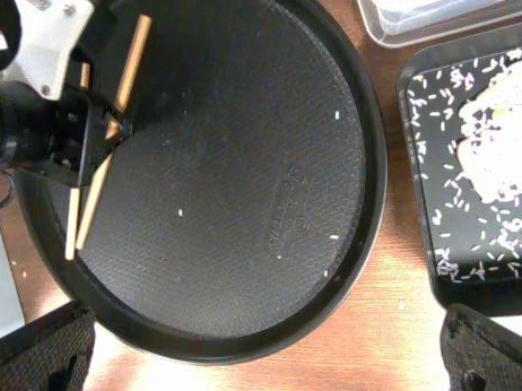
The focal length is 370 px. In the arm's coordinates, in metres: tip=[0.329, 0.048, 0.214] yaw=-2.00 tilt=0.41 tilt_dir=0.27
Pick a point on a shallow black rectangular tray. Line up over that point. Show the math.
Shallow black rectangular tray: pixel (503, 295)
Going straight down, the gripper lands at: (338, 200)
Gap right in the image ≈ 0.121 m
Gap up in the image ≈ -0.062 m
Image right, in the arm's axes = (cos(yaw), sin(yaw)) = (cos(-2.00), sin(-2.00)) = (-0.416, -0.909)
Image up, in the arm's axes = (-sin(yaw), cos(yaw)) = (0.909, -0.416)
Move = gap right · image right + gap up · image up = 0.121 · (-0.416, -0.909) + (-0.062) · (0.909, -0.416) = (-0.107, -0.084) m
Goal = tip + move = (0.329, 0.048) + (-0.107, -0.084) = (0.222, -0.036) m
Length of the move = √((-0.107)² + (-0.084)²) = 0.136 m
Lined up before moving (within 0.02 m)? 0.136 ≥ 0.02, so no
